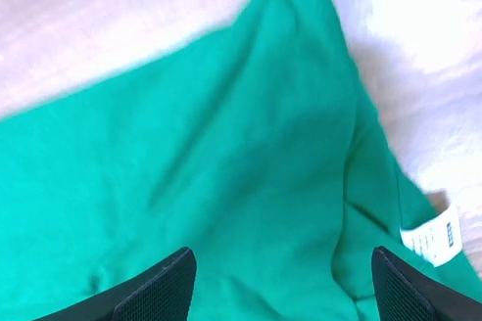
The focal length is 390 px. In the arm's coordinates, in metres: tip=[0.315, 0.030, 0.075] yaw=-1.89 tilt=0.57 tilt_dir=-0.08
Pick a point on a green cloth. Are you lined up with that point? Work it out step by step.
Green cloth: pixel (238, 149)
Where the gripper would land: (299, 212)
Error right in the picture ≈ -0.028 m
Error up in the picture ≈ 0.034 m
Picture right, in the arm's axes = (cos(yaw), sin(yaw)) = (cos(-1.89), sin(-1.89)) = (-0.314, -0.949)
Picture up, in the arm's axes = (-sin(yaw), cos(yaw)) = (0.949, -0.314)
Move = error right * picture right + error up * picture up = -0.028 * (-0.314, -0.949) + 0.034 * (0.949, -0.314) = (0.041, 0.016) m
Target = tip + move = (0.315, 0.030) + (0.041, 0.016) = (0.356, 0.046) m
Length of the move = sqrt(0.041^2 + 0.016^2) = 0.044 m
Lined up (within 0.02 m)? 0.044 >= 0.02, so no
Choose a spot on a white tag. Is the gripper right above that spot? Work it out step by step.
White tag: pixel (436, 240)
Where the gripper would land: (299, 212)
Error right in the picture ≈ 0.068 m
Error up in the picture ≈ -0.009 m
Picture right, in the arm's axes = (cos(yaw), sin(yaw)) = (cos(-1.89), sin(-1.89)) = (-0.314, -0.949)
Picture up, in the arm's axes = (-sin(yaw), cos(yaw)) = (0.949, -0.314)
Move = error right * picture right + error up * picture up = 0.068 * (-0.314, -0.949) + (-0.009) * (0.949, -0.314) = (-0.030, -0.062) m
Target = tip + move = (0.315, 0.030) + (-0.030, -0.062) = (0.285, -0.032) m
Length of the move = sqrt((-0.030)^2 + (-0.062)^2) = 0.069 m
Lined up (within 0.02 m)? 0.069 >= 0.02, so no
